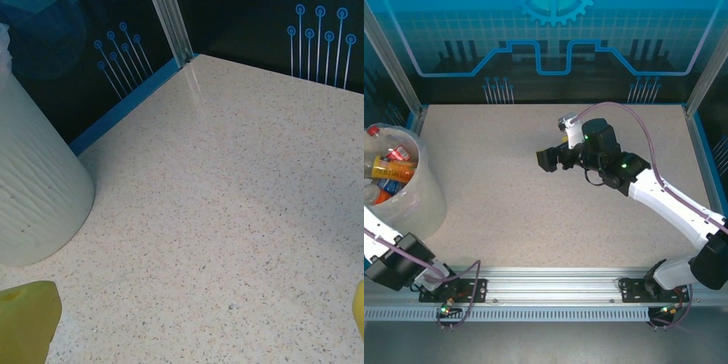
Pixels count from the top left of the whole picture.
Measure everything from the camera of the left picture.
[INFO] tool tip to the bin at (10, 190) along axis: 27.3 centimeters
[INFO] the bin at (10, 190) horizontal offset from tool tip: 25.2 centimeters left
